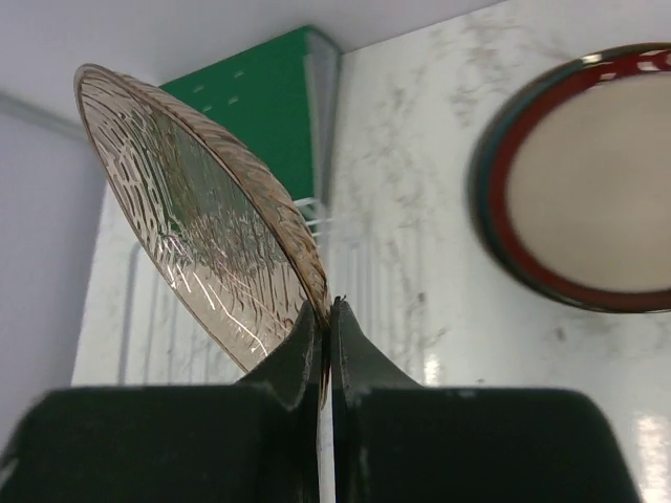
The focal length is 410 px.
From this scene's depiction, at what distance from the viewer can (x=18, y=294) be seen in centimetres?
75.5

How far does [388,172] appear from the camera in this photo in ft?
1.545

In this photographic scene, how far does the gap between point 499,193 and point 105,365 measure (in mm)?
709

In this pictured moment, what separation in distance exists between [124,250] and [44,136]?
28.6 centimetres

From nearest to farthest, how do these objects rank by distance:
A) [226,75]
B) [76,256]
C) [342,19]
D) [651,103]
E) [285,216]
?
1. [285,216]
2. [651,103]
3. [342,19]
4. [226,75]
5. [76,256]

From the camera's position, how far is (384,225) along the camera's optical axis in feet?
1.513

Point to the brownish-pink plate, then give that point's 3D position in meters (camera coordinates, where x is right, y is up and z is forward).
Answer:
[194,211], at (-0.063, 0.019, 0.186)

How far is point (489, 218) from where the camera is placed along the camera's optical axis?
354 mm

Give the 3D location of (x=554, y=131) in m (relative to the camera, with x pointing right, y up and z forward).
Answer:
(0.188, 0.103, 0.346)

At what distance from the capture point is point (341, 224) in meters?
0.494

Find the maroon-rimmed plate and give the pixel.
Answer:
(598, 194)

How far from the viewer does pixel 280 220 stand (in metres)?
0.124

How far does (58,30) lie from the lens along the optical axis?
0.535 m

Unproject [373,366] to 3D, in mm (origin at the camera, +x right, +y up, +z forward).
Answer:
(9, -24, 87)

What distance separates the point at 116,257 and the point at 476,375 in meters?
0.673

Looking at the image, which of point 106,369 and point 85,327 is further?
point 85,327

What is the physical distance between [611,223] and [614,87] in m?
0.112

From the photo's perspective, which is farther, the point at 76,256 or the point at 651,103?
the point at 76,256

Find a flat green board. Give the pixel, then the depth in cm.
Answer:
[263, 94], 52.0 cm

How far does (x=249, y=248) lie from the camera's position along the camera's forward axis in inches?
7.10
